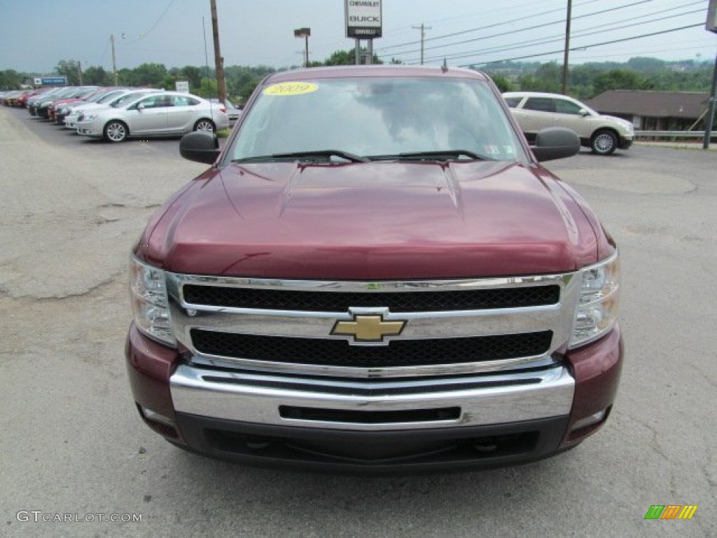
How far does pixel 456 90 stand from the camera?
376 cm

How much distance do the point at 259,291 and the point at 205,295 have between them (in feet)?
0.70

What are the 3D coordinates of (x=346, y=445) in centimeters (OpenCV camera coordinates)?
(-5, 65, 213)

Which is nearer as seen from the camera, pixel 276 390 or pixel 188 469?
pixel 276 390

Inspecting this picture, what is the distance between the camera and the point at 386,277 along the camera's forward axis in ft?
6.53

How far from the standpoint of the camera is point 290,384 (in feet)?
6.95

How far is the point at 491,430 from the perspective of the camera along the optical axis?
2.08 metres

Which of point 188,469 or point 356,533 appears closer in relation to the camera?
point 356,533

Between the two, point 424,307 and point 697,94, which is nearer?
point 424,307

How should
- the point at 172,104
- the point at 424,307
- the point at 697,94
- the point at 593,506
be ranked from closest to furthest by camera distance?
the point at 424,307, the point at 593,506, the point at 172,104, the point at 697,94

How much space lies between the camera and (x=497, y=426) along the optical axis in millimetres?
2072

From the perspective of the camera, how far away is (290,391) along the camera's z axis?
6.82ft

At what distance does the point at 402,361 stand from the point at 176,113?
61.8 feet

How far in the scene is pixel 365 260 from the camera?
1997mm

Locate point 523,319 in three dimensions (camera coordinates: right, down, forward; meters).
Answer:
(0.59, 0.18, 2.08)

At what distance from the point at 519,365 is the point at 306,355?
79 centimetres

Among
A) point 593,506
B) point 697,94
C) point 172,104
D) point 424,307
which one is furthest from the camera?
point 697,94

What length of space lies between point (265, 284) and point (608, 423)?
2.16 meters

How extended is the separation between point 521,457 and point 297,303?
3.40 feet

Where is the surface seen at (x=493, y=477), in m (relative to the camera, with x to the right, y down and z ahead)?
(0.62, 0.96, 2.67)

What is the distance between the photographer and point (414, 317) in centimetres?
204

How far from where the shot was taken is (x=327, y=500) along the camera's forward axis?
2.54 metres

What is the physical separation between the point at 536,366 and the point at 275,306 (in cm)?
100
